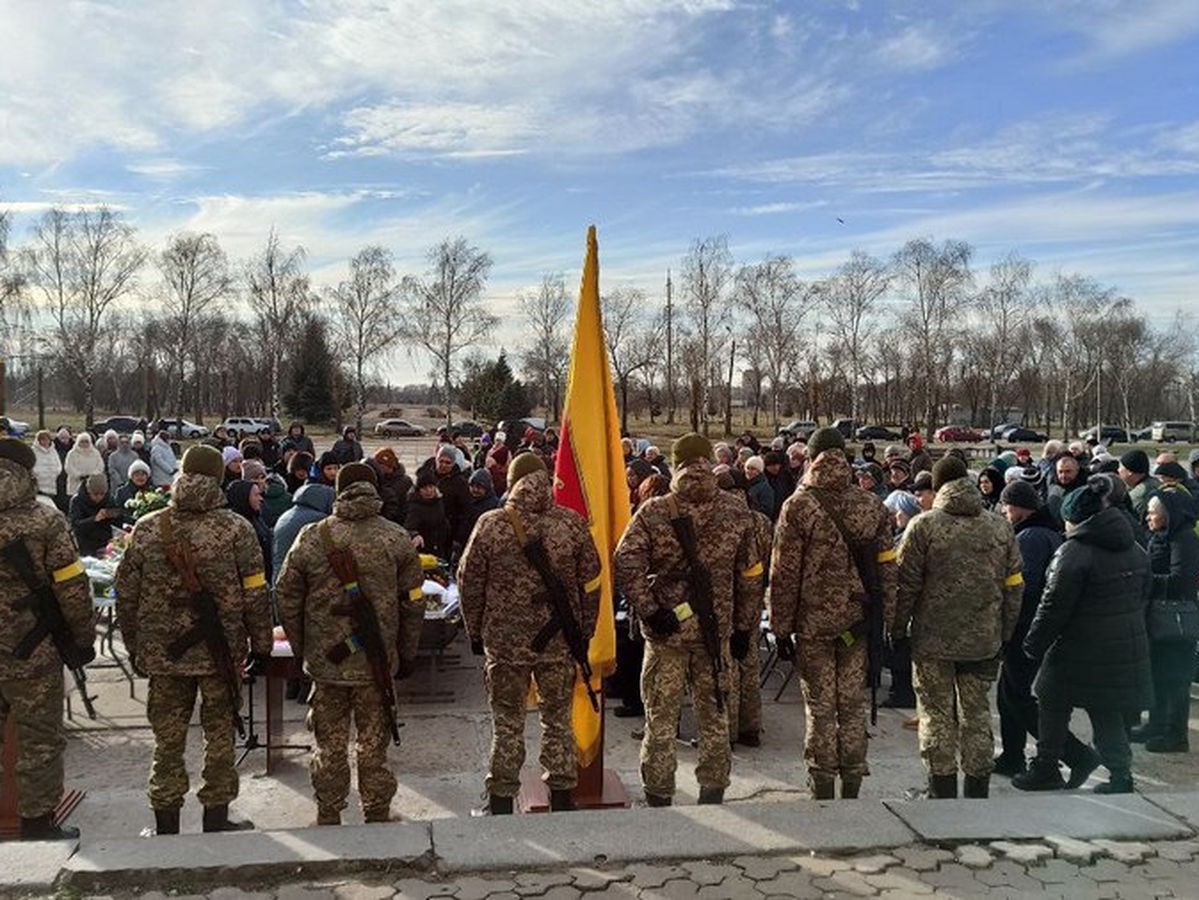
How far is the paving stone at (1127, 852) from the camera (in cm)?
421.5
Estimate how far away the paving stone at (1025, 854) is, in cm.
419.1
